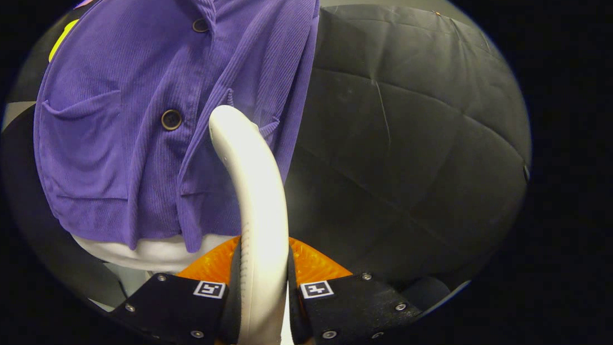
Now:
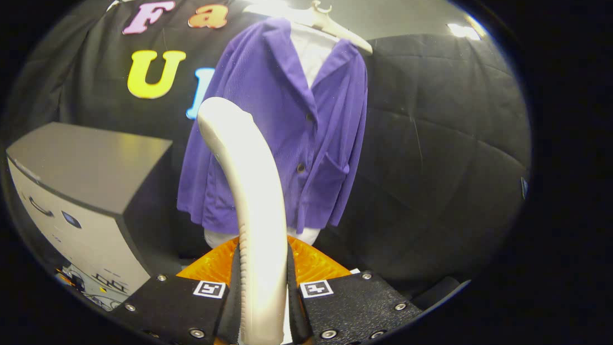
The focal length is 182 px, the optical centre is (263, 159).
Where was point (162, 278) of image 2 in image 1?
on the gripper
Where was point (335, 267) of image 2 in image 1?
on the gripper
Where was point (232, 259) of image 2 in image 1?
on the gripper
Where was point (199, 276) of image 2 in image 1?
on the gripper
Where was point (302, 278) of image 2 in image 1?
on the gripper
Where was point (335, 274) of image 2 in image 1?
on the gripper
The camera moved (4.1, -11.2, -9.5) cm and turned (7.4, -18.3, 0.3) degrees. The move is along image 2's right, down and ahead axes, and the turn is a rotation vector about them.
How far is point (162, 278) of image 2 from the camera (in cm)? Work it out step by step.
Same point in image 1: it moves with the camera, so can't triangulate
Estimated depth ≈ 6.0 cm
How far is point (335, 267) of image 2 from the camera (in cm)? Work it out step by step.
Same point in image 1: it moves with the camera, so can't triangulate
Estimated depth ≈ 8.3 cm
